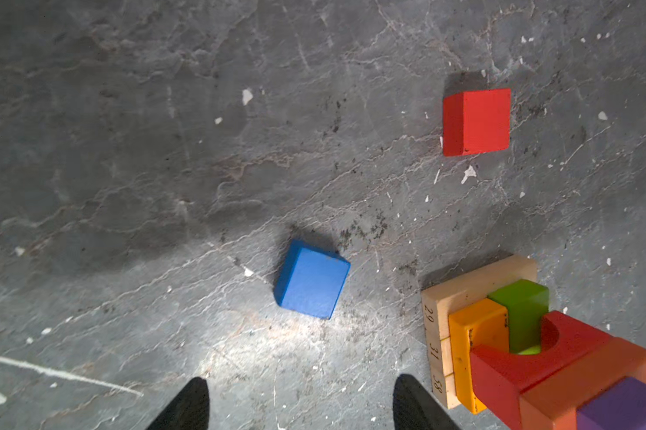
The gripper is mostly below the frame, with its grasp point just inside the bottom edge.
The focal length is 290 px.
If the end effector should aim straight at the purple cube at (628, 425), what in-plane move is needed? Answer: right: 4.8 inches / down: 0.9 inches
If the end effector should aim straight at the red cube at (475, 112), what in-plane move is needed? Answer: right: 3.5 inches / up: 2.8 inches
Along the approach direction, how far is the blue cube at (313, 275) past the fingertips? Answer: ~2.2 inches
